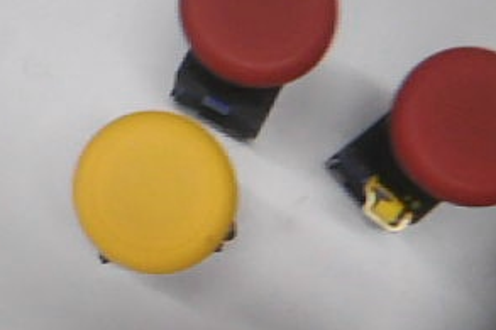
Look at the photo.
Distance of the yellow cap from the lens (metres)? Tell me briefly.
Roughly 0.192 m from the viewpoint.
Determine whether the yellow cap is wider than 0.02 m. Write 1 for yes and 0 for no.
1
